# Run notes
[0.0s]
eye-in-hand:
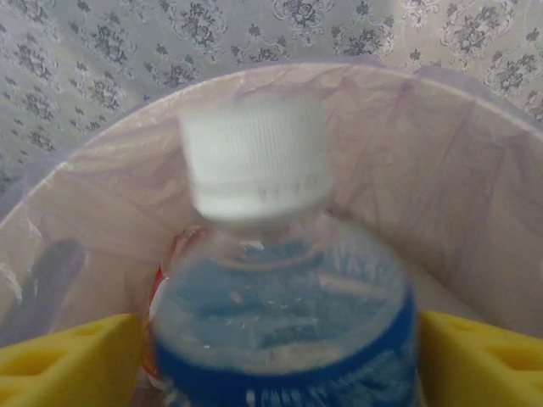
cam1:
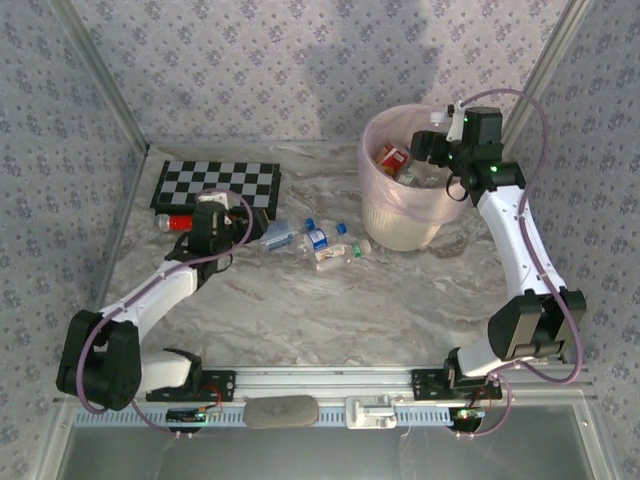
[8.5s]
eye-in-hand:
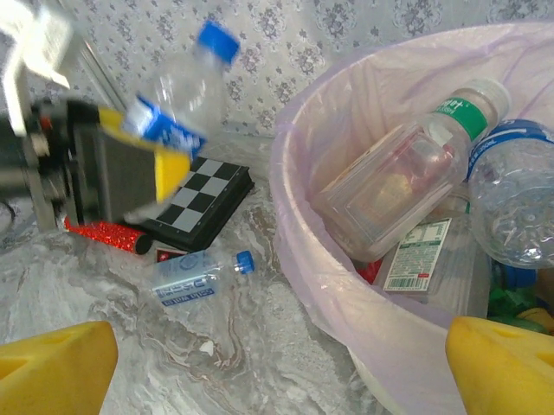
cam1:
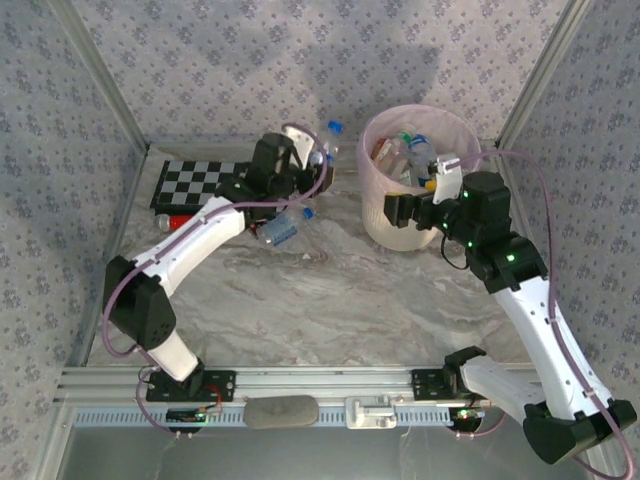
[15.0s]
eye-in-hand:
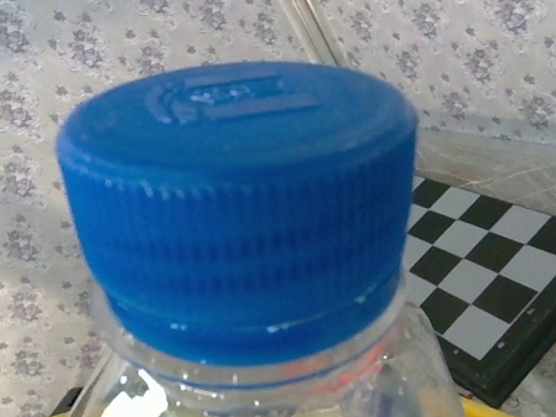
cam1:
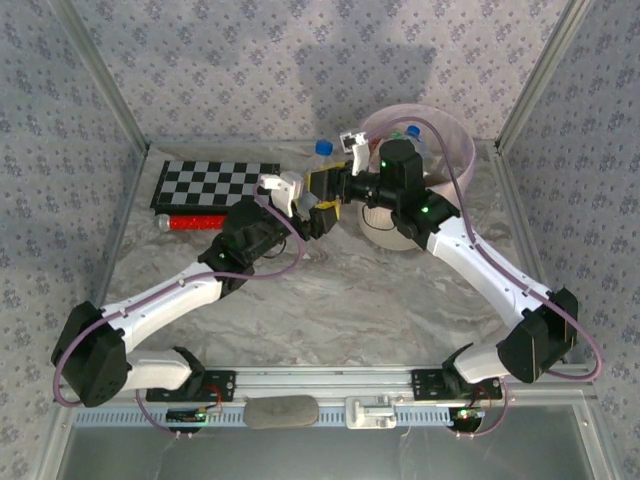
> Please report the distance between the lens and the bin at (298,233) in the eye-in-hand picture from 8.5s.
0.173 metres.
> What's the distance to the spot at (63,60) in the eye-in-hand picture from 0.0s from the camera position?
0.413 metres.
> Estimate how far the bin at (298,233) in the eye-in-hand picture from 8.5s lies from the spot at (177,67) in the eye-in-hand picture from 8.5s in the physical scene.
0.148 metres.
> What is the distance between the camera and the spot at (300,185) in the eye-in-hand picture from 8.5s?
0.202 metres.
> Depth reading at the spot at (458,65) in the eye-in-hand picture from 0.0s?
0.381 metres.
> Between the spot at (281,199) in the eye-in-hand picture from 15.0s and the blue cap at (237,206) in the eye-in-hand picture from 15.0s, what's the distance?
0.005 metres.
